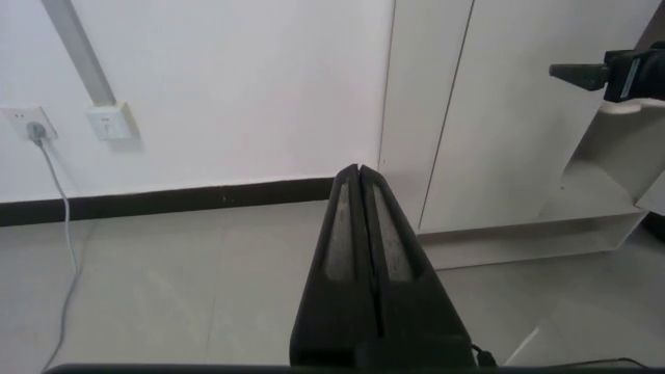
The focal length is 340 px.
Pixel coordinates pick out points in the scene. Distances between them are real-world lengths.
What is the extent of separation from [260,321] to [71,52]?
0.534 m

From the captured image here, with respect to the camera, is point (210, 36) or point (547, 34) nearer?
point (547, 34)

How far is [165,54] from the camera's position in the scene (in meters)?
0.563

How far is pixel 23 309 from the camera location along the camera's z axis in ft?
1.989

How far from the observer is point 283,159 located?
0.716 m

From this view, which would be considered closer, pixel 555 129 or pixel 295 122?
pixel 555 129

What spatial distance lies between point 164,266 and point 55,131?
31.6 centimetres

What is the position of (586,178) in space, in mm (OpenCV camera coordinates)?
(519, -24, 679)

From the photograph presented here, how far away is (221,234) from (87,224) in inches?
11.65

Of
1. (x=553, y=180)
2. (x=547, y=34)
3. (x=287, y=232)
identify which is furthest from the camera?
(x=287, y=232)

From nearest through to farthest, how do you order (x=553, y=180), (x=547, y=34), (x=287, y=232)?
(x=547, y=34) < (x=553, y=180) < (x=287, y=232)

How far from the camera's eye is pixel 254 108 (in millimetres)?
639

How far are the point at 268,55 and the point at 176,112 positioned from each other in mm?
203

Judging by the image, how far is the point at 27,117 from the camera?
59.4cm

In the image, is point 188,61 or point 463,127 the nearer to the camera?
point 463,127

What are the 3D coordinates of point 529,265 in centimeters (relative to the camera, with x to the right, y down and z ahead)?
(40.4, 15.3, 68.3)

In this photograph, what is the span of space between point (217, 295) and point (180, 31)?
460 millimetres

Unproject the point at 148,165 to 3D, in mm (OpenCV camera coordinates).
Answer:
(-367, -49, 681)

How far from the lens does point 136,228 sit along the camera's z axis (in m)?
0.726

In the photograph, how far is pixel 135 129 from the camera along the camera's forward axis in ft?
2.068

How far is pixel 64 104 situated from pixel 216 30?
0.302 metres

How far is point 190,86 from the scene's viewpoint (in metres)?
0.600

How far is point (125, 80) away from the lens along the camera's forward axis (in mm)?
578
